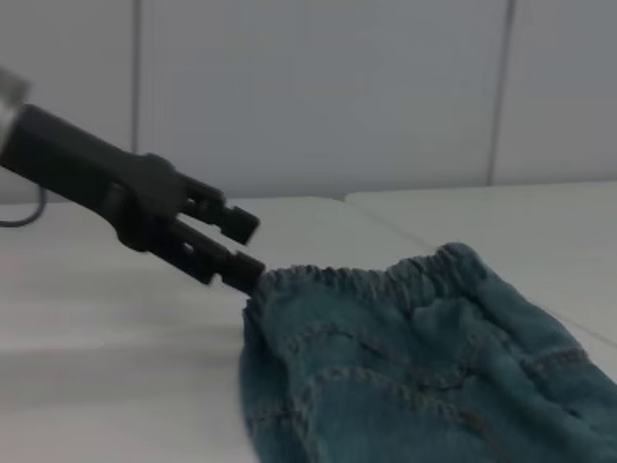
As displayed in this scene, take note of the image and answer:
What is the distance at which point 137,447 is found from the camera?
0.448 metres

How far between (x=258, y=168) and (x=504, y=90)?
0.871ft

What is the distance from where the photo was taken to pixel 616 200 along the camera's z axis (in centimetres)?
100.3

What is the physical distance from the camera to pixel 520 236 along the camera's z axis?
841mm

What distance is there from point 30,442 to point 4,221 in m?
0.343

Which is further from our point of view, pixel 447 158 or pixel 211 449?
pixel 447 158

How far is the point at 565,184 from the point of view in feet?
3.453

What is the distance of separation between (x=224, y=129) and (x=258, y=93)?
0.144ft

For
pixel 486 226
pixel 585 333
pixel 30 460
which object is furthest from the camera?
pixel 486 226

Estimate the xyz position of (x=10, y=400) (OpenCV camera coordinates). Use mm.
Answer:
(-143, 81, 486)

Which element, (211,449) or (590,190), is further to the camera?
(590,190)

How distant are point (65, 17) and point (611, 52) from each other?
55.4 cm

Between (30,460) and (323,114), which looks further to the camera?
(323,114)

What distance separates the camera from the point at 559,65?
3.238ft

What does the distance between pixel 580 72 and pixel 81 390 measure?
0.680 m

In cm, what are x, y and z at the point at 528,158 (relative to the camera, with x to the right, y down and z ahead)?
(23.0, -7.6, 101.8)

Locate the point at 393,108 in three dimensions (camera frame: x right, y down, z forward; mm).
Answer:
(81, -118, 930)

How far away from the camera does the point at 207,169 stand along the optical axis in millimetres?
879

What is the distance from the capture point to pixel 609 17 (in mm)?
989

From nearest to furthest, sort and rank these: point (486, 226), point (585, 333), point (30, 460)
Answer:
point (30, 460)
point (585, 333)
point (486, 226)

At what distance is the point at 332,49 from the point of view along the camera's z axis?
0.882 meters

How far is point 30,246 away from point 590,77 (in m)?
0.597

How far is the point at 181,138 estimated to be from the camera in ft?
2.818
